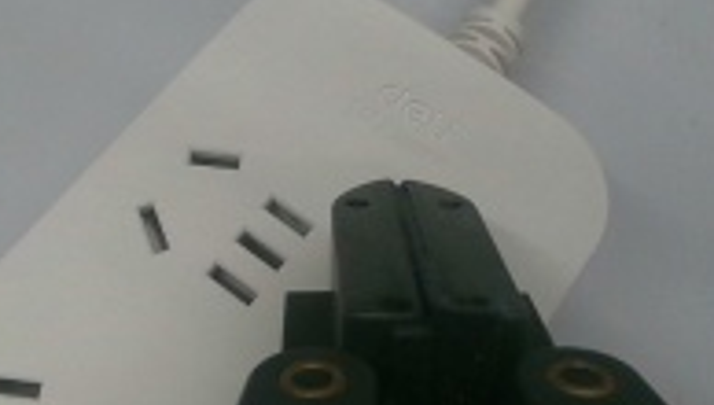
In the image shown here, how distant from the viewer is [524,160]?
13.0cm

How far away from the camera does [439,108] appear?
133 mm

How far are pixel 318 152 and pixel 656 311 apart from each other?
2.90 inches

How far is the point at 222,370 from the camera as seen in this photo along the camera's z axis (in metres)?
0.113

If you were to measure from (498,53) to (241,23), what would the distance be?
0.050 metres

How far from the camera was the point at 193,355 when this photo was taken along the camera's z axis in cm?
11.3

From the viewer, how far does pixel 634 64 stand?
17.5 cm

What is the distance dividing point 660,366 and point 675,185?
37mm

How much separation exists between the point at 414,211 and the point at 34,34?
0.105 m

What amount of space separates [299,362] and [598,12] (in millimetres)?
133

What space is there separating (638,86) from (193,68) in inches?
3.76

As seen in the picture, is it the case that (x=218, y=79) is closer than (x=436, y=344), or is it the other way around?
(x=436, y=344)

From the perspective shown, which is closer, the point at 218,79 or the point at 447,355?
the point at 447,355

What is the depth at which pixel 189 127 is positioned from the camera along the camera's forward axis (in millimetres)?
128

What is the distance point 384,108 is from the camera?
13.2cm

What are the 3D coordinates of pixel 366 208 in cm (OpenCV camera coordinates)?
(0.1, 0.1, 9.9)

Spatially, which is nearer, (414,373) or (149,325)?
(414,373)

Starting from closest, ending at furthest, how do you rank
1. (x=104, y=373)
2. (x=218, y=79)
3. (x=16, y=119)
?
(x=104, y=373) < (x=218, y=79) < (x=16, y=119)

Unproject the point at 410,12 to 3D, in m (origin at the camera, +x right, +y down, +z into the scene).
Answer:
(0.011, -0.041, 0.173)

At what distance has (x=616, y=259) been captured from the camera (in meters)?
0.157

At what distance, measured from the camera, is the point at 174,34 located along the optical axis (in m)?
0.165

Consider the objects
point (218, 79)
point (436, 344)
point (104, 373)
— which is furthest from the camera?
point (218, 79)

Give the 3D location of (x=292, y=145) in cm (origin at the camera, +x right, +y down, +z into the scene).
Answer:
(-1.0, -0.9, 12.8)
